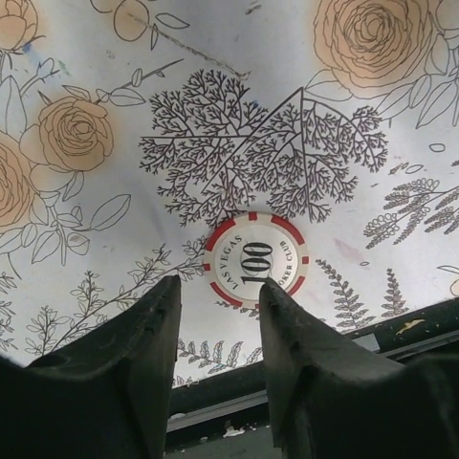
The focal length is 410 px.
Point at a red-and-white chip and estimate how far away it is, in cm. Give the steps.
Position in the image: (256, 251)
Opposite edges: (209, 276), (304, 240)
Size in the image = sqrt((304 - 209)**2 + (276 - 240)**2) = 102 px
Real size ~ 4.0 cm
Distance from the camera = focal length * real size / size in the image = 410 * 4.0 / 102 = 16.1 cm
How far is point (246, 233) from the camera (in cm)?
15.7
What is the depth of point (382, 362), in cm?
7.3
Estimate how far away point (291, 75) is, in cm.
13.6
